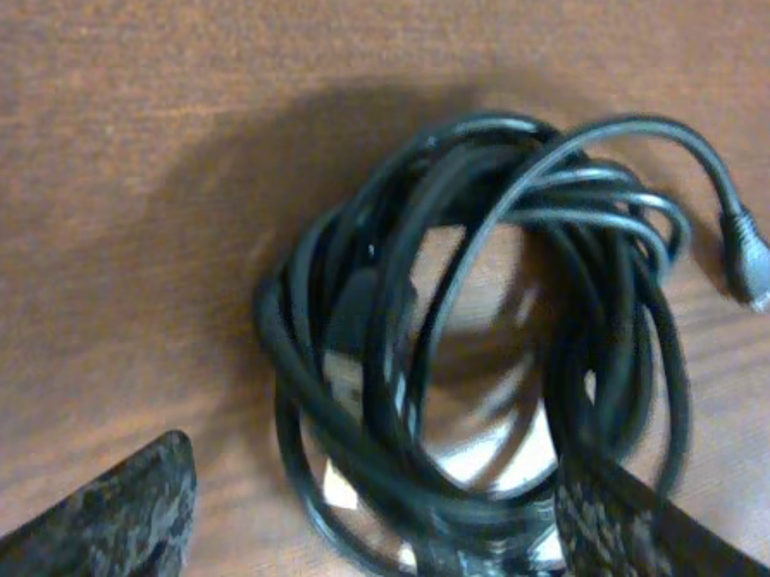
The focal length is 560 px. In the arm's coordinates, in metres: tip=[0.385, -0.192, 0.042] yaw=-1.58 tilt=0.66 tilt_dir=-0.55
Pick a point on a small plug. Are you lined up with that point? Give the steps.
Small plug: at (755, 283)
Where the gripper would land if lowered vertically: (363, 453)
Gap right in the picture: about 0.161 m
Gap up in the picture: about 0.038 m
Picture right, in the arm's axes = (cos(yaw), sin(yaw)) = (cos(-1.58), sin(-1.58)) = (-0.009, -1.000)
Picture up, in the arm's axes = (-sin(yaw), cos(yaw)) = (1.000, -0.009)
Move = gap right * picture right + gap up * picture up = 0.161 * (-0.009, -1.000) + 0.038 * (1.000, -0.009) = (0.037, -0.161) m
Goal = tip + move = (0.385, -0.192) + (0.037, -0.161) = (0.422, -0.353) m
Length of the move = sqrt(0.037^2 + (-0.161)^2) = 0.165 m
Lined up (within 0.02 m)? 0.165 >= 0.02, so no
